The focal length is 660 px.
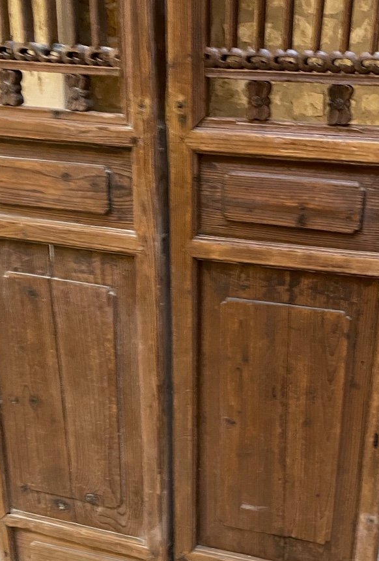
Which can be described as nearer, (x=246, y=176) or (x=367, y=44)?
(x=246, y=176)

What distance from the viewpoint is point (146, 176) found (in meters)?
1.15

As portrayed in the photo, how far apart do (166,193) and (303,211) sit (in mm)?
250

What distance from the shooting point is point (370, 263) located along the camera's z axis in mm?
1108

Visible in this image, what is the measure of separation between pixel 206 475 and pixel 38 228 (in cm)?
60

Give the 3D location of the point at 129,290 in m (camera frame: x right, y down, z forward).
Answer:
(-0.11, 0.02, 1.26)

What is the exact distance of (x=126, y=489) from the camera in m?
1.41

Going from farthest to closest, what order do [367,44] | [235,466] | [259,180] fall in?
1. [367,44]
2. [235,466]
3. [259,180]

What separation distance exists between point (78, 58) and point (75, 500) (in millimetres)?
934

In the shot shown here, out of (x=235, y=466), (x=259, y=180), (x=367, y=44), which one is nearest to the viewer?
(x=259, y=180)

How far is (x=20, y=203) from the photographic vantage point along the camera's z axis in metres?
1.25

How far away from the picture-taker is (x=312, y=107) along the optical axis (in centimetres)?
253

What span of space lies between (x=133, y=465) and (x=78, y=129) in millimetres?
695

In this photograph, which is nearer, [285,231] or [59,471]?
[285,231]

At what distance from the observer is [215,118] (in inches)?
44.5

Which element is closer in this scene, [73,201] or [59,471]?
[73,201]

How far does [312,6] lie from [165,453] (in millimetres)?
1521

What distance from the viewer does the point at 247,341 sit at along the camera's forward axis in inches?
48.6

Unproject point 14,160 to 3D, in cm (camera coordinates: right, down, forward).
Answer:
(-32, -22, 122)

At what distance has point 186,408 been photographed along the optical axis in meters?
1.30

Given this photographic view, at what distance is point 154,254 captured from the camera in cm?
120

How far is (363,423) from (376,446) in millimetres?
46

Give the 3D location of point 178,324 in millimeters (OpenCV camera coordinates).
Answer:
(-21, 83, 1245)
